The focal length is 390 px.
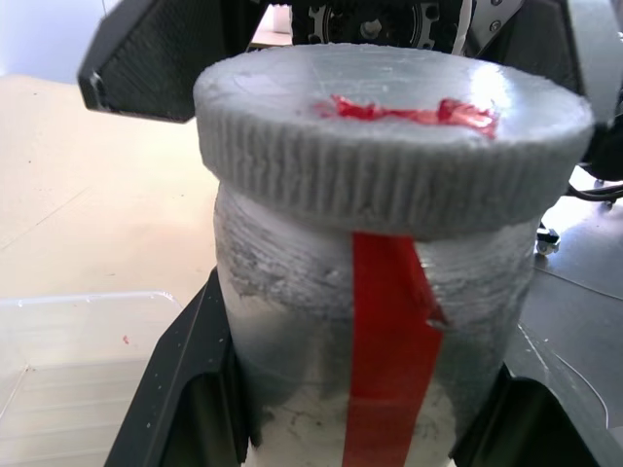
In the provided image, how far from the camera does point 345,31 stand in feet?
0.379

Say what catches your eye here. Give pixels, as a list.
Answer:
- clear plastic box (77,370)

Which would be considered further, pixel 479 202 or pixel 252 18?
pixel 252 18

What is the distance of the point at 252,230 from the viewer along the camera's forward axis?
0.179 feet

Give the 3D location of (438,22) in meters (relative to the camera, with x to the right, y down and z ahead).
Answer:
(0.036, -0.061, 0.109)

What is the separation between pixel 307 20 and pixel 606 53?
8.0cm

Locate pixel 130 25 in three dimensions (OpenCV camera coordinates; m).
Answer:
(-0.029, -0.034, 0.061)

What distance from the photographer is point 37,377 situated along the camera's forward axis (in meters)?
0.199

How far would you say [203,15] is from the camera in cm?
7.4

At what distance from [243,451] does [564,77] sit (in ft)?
0.276

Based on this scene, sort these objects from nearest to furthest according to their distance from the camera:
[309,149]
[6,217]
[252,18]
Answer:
[309,149] → [252,18] → [6,217]

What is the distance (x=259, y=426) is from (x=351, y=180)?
4.6cm

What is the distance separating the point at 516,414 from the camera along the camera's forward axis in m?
0.060

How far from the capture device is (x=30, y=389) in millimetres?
193

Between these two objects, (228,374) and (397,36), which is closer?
(228,374)

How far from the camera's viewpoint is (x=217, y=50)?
82mm

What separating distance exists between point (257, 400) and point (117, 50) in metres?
0.061

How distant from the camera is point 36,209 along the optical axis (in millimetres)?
337
